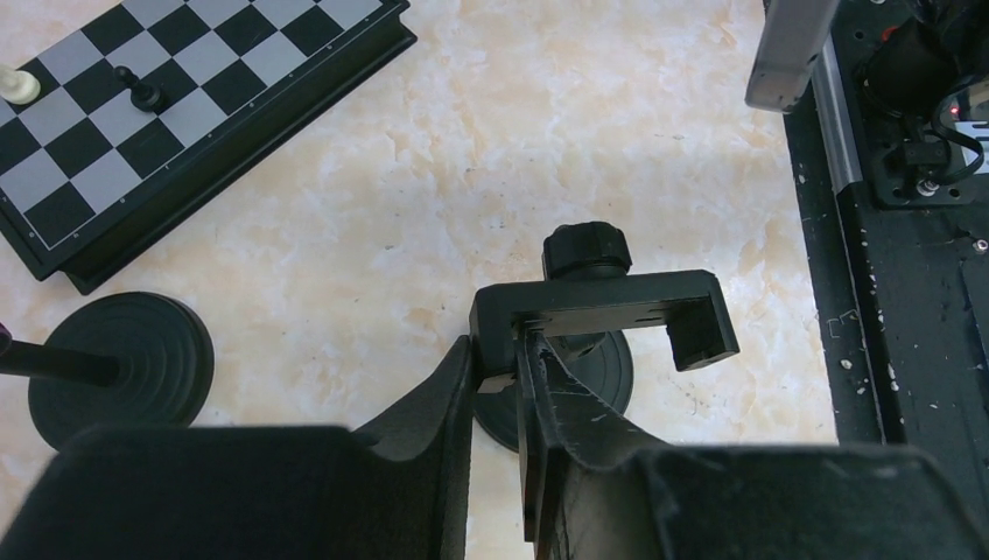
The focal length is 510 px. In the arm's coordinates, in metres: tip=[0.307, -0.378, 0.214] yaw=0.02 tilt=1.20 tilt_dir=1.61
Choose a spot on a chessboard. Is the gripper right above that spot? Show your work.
Chessboard: pixel (111, 168)
Spot straight below the gripper: (502, 345)
Error right in the picture ≈ -0.276 m
Error up in the picture ≈ 0.152 m
Picture right, in the arm's axes = (cos(yaw), sin(yaw)) = (cos(0.02), sin(0.02)) = (1.000, 0.020)
Picture up, in the arm's axes = (-sin(yaw), cos(yaw)) = (-0.020, 1.000)
Move = error right * picture right + error up * picture up = -0.276 * (1.000, 0.020) + 0.152 * (-0.020, 1.000) = (-0.279, 0.146) m
Target = tip + move = (0.307, -0.378) + (-0.279, 0.146) = (0.028, -0.232) m
Length of the move = sqrt((-0.279)^2 + 0.146^2) = 0.315 m
Lined up (within 0.02 m)? 0.315 >= 0.02, so no
